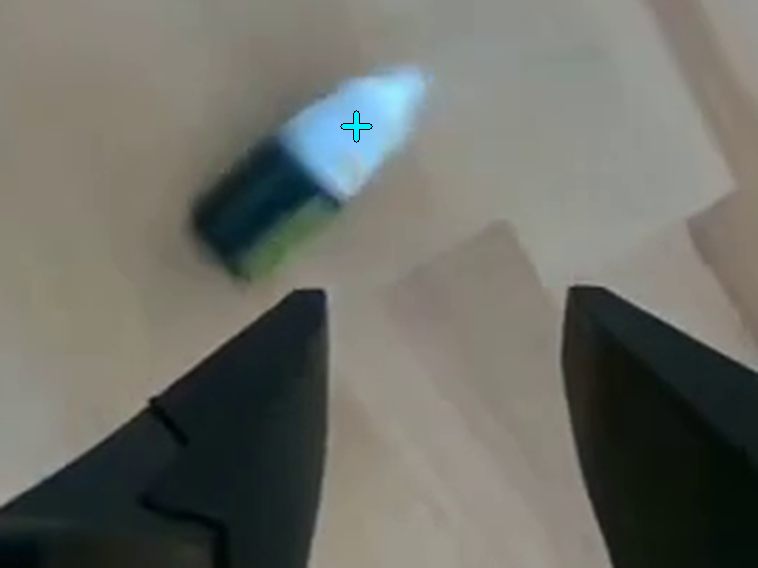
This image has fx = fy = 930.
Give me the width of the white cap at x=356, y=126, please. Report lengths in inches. 0.6 inches
